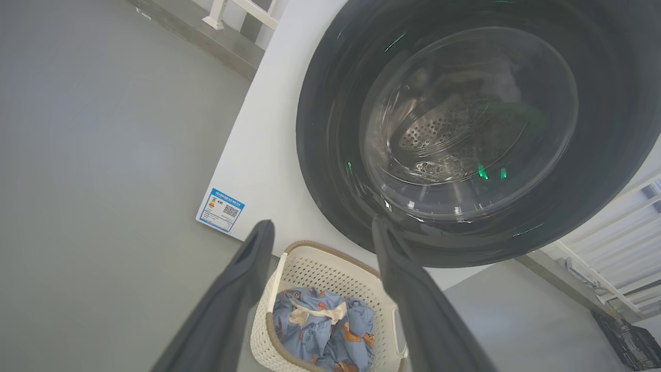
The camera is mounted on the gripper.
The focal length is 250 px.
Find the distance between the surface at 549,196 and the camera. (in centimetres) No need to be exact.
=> ~39 centimeters
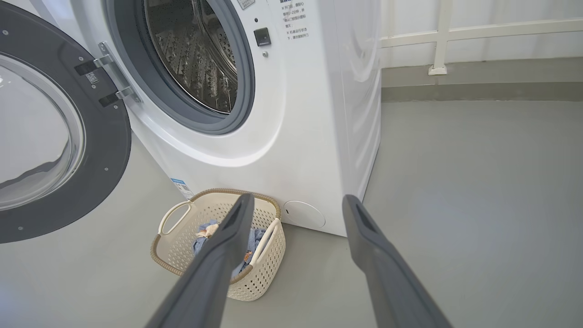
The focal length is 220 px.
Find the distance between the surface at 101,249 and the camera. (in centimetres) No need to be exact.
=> ~72 centimeters
